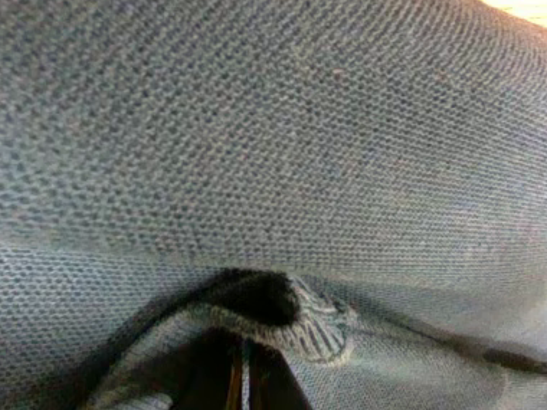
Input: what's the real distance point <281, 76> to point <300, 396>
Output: 4.6 centimeters.
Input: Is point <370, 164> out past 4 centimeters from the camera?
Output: Yep.
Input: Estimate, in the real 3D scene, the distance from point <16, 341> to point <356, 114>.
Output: 6.8 centimeters.
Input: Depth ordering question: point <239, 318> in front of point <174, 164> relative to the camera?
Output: Nope.
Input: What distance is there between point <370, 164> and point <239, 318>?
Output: 3.7 centimeters.
